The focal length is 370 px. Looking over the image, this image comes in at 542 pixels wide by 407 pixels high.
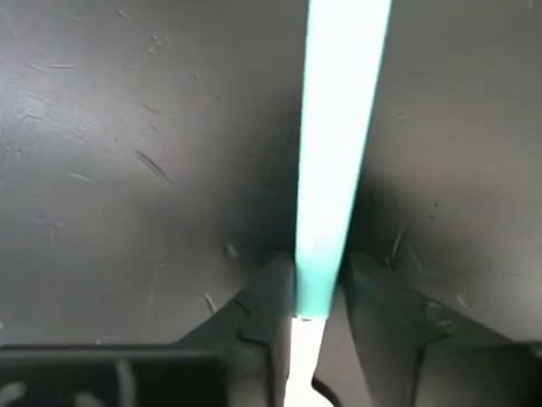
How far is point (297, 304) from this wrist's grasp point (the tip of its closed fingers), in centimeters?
1.7

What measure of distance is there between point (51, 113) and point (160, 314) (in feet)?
0.21

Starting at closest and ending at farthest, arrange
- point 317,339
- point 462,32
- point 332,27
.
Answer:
point 332,27, point 462,32, point 317,339

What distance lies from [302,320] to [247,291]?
0.03 metres

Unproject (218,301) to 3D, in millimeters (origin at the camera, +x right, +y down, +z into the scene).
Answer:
(-15, 28, 105)

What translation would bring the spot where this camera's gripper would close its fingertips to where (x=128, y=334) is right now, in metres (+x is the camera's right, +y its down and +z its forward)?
(-0.057, 0.019, 0.000)

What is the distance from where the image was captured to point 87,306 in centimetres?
10.9

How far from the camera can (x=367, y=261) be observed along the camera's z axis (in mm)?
95

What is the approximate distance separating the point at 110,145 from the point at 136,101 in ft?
0.04

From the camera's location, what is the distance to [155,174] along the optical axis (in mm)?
100

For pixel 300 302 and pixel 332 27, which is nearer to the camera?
pixel 332 27

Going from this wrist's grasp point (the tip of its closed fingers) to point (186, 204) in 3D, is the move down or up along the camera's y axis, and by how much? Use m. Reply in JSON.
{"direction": "up", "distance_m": 0.020}

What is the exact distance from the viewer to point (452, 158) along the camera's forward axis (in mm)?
91

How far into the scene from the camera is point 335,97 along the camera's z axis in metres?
0.07

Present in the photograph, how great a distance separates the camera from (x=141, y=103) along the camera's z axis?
0.10 m

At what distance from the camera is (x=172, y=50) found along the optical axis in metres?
0.09

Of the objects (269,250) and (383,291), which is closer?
(383,291)

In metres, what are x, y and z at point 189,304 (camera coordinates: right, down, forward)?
(-0.024, 0.029, 0.106)

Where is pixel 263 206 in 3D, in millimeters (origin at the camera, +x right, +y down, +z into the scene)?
(-2, 1, 100)

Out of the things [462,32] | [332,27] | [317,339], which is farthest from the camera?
[317,339]

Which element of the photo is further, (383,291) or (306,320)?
(306,320)

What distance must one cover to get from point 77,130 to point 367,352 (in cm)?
9.3

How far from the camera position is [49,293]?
109 mm

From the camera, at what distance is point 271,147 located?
9.7 centimetres

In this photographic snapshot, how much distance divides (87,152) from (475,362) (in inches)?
3.92

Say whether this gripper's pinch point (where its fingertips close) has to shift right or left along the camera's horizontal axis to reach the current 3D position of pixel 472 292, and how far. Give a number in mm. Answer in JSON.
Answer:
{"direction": "right", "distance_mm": 40}
